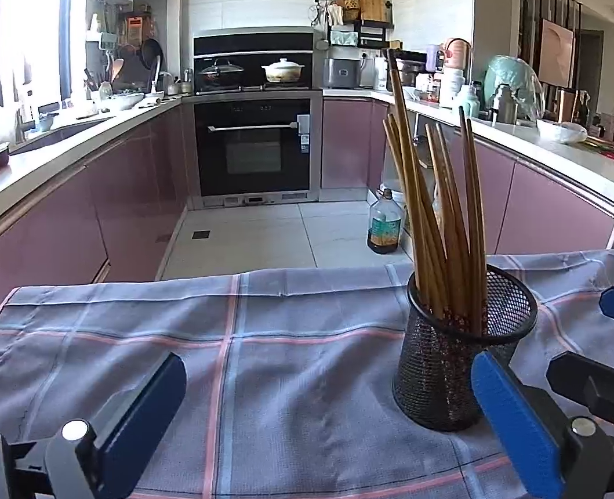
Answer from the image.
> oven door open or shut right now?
The oven door is shut.
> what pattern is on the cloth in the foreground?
It has a plaid pattern of pink and light blue lines.
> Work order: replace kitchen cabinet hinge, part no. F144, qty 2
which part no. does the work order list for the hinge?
F144
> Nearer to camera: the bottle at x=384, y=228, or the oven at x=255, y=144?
the bottle
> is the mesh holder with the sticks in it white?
No, the mesh holder is black.
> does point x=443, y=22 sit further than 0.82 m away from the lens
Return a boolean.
true
